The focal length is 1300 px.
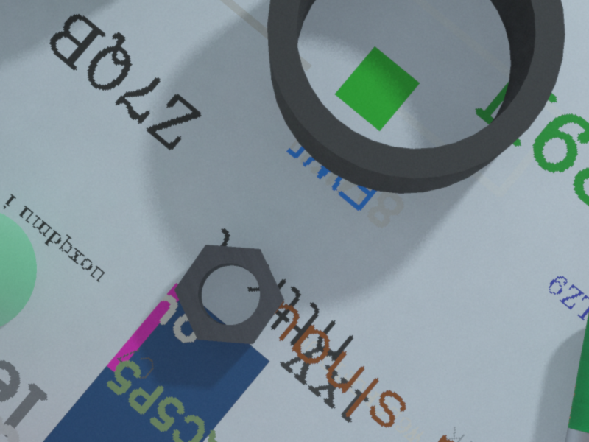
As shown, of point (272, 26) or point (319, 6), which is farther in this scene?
point (319, 6)

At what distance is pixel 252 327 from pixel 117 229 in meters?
0.06

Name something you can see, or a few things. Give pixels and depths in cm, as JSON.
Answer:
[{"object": "nut", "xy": [198, 278], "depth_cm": 43.7}]

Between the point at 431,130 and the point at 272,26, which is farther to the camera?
the point at 431,130

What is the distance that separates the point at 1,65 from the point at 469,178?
0.17m

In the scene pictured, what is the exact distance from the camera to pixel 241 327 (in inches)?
17.14

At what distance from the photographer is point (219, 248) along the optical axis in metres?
0.44

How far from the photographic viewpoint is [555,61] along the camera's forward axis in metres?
0.41

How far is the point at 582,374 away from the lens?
1.414 ft

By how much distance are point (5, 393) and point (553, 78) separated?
21.4 cm

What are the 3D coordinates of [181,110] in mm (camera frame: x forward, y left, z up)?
(458, 40, 39)

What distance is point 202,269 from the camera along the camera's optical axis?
1.433ft

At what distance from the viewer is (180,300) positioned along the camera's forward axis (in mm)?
436

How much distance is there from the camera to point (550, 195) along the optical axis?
45.6 centimetres

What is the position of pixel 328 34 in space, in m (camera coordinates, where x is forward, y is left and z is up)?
(0.461, -0.012, 0.066)

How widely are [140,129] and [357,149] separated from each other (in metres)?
0.09

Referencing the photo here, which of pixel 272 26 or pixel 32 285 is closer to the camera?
pixel 272 26

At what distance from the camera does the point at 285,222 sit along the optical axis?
45.5 cm
